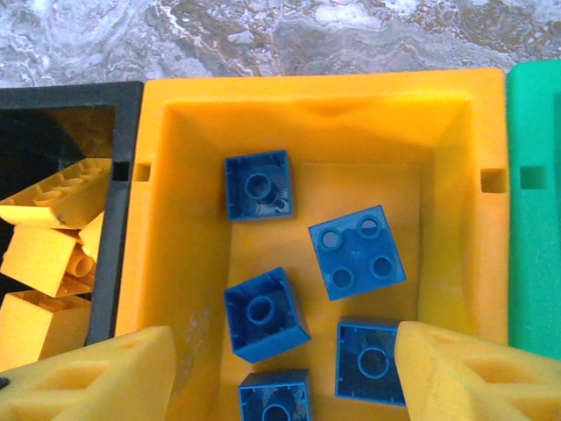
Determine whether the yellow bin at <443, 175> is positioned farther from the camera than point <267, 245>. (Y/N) N
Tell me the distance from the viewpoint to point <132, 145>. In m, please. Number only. 0.123
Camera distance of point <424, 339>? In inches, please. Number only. 3.1
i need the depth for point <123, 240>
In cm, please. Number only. 12.0
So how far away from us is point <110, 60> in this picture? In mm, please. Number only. 225
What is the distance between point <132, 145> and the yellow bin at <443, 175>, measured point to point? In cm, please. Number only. 11.6
